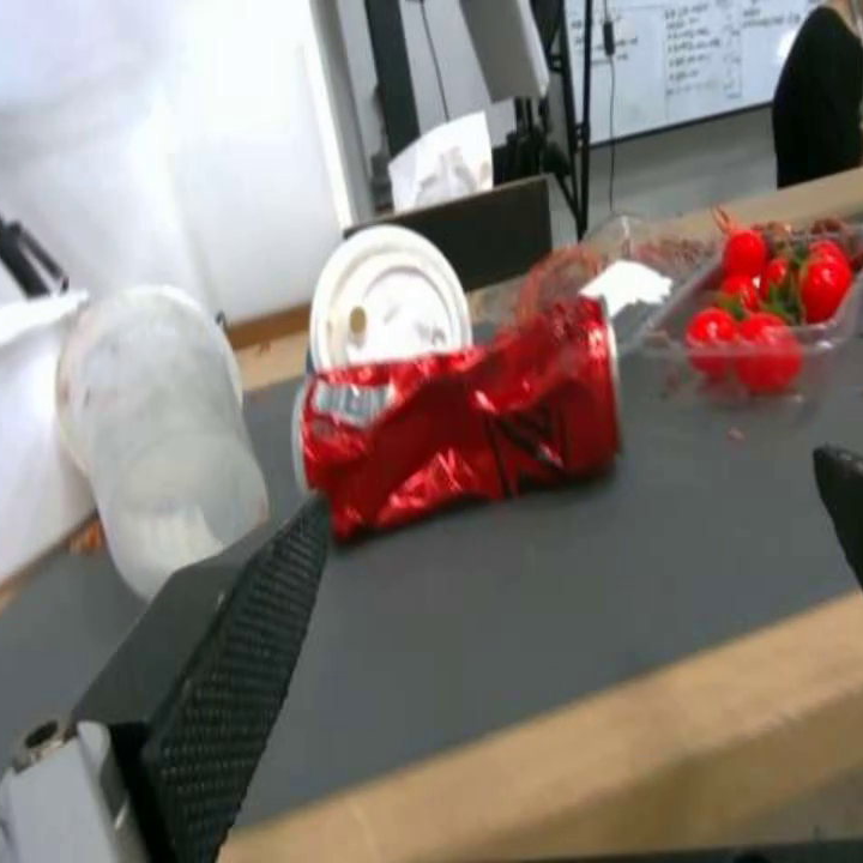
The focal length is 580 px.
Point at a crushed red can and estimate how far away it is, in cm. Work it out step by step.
Position in the image: (406, 439)
Opposite edges: (303, 467), (616, 377)
Size in pixels = √((616 - 303)² + (467 - 377)²) = 326 px
True size ≈ 12.6 cm
Distance = focal length · true size / size in pixels = 580 · 12.6 / 326 = 22.4 cm
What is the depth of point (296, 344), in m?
0.639
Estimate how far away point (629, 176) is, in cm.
279.2
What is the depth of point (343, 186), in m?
0.706
